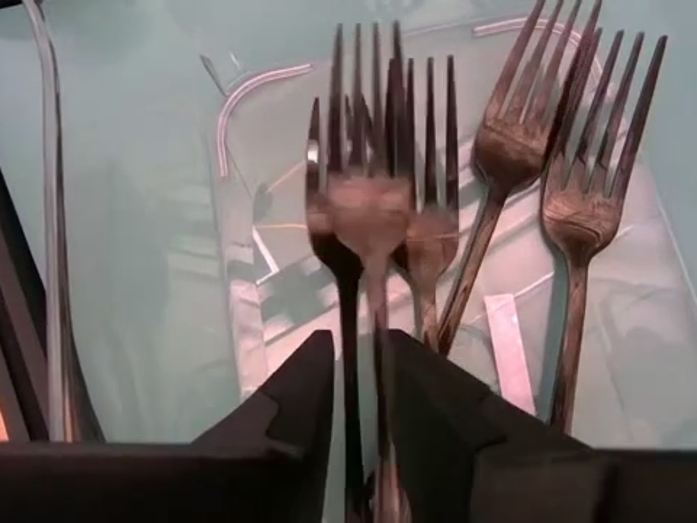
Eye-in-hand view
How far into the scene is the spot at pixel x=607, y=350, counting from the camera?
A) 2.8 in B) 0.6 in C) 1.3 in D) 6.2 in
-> D
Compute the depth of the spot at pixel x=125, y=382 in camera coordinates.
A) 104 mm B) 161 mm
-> B
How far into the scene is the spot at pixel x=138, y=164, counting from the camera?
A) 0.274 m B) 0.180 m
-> B
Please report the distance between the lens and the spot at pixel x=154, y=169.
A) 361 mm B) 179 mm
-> B
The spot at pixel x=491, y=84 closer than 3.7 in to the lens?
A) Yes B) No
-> B
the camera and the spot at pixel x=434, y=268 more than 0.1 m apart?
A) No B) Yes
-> B
